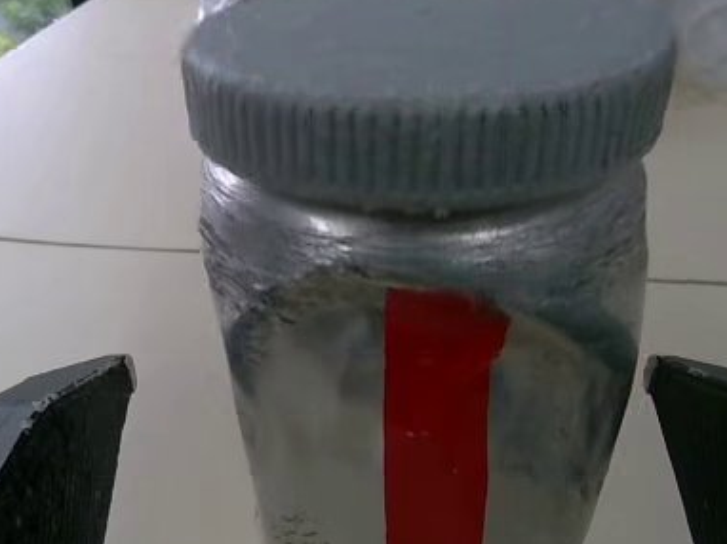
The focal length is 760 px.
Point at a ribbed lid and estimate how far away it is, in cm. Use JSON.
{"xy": [408, 99], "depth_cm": 5.5}
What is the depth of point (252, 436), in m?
0.083
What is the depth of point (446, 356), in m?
0.067
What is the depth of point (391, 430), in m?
0.072
